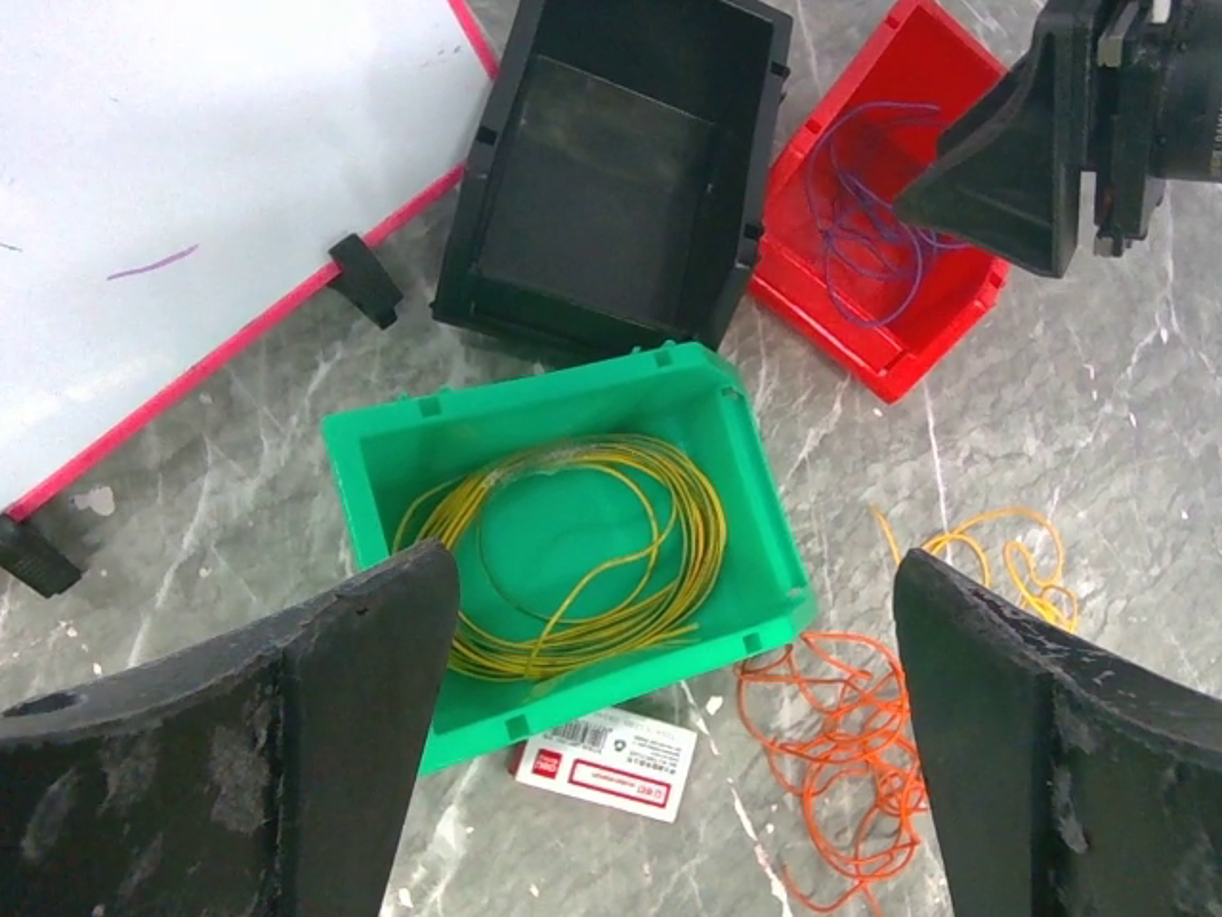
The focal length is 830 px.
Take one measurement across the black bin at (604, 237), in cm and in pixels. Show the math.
Real size ≈ 11.8 cm
Opposite edges: (477, 134), (761, 203)
Size in pixels = √((761 − 477)² + (203 − 134)²) = 292 px
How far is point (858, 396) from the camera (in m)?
0.444
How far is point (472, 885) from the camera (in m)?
0.321
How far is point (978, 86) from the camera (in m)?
0.442
